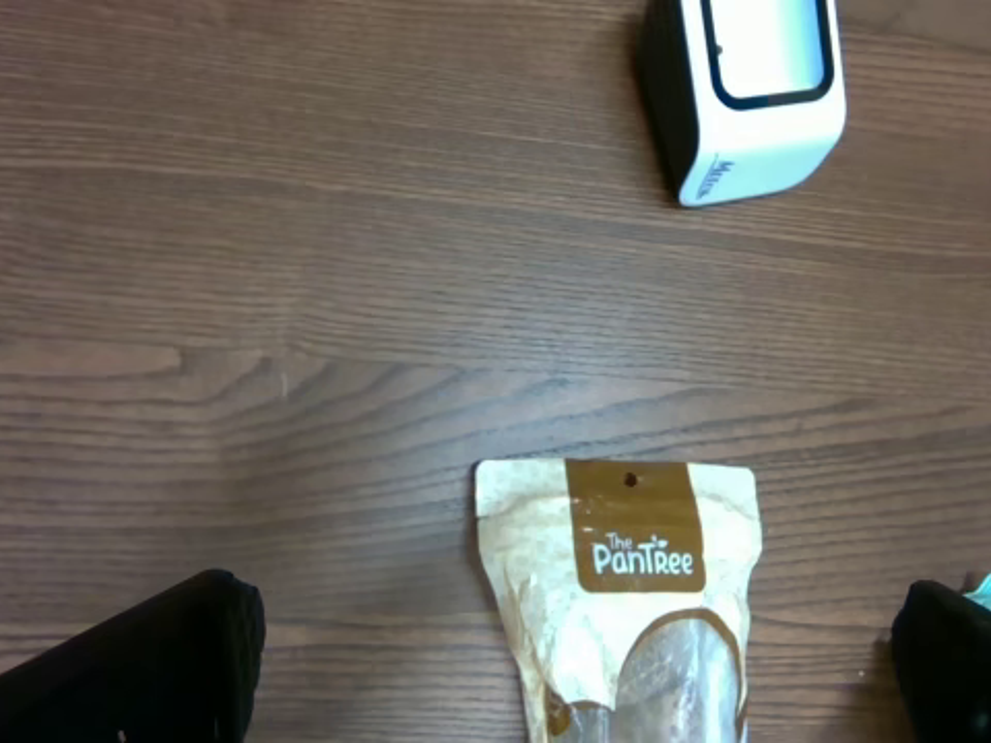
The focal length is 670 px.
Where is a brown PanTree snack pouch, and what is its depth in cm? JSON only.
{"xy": [618, 539], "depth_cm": 31.5}
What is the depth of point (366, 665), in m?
0.307
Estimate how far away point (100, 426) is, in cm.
29.9
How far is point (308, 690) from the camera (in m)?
0.300
